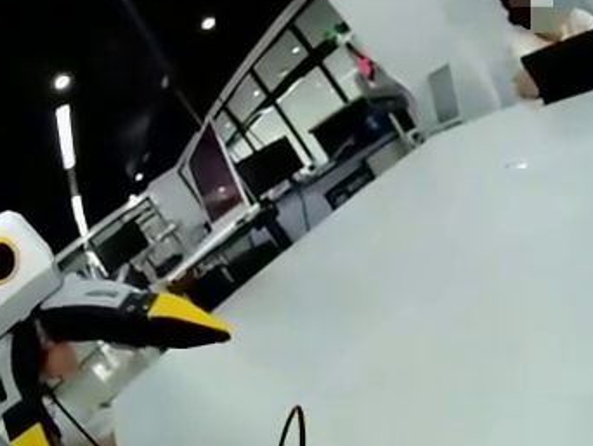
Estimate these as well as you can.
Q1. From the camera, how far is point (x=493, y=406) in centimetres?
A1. 14.6 centimetres.

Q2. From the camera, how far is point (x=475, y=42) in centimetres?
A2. 183.4 centimetres.

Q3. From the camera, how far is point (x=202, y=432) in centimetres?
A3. 27.8 centimetres.

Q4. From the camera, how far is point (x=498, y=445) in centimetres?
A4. 12.3 centimetres.

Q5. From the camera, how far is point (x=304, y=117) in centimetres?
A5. 378.1 centimetres.

